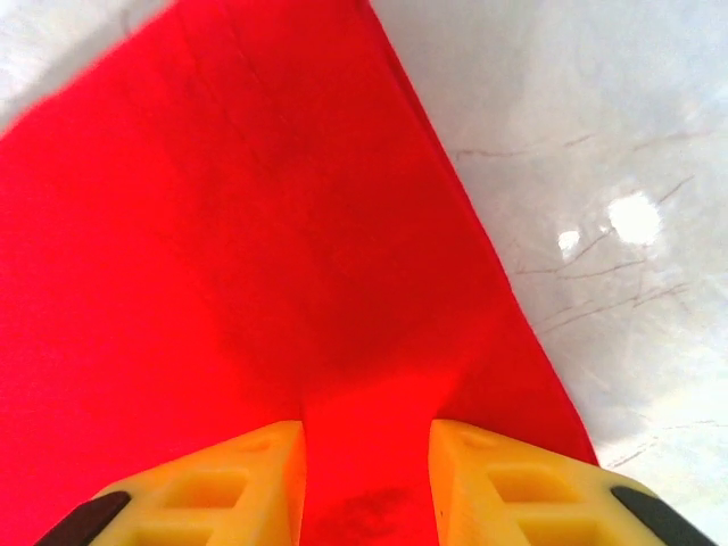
how far away is the red cloth seen at (251, 228) from the spot at (672, 299)
Use millimetres. Digits only. -> 73
how far away is the spot at (158, 191) from the spot at (711, 386)
Use millimetres. Digits only. -> 106
how far away is the spot at (73, 94) from the spot at (158, 36)
Use millimetres. Digits only. -> 18
how far away is the spot at (587, 311) from the spot at (324, 134)
Use millimetres. Digits only. -> 55
